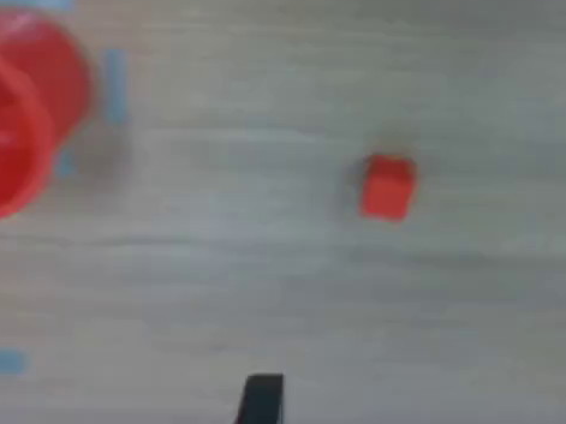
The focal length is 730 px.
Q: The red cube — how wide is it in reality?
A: A gripper closing on the red cube needs an opening of about 2.7 centimetres.
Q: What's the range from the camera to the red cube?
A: The range from the camera to the red cube is 39.7 centimetres.
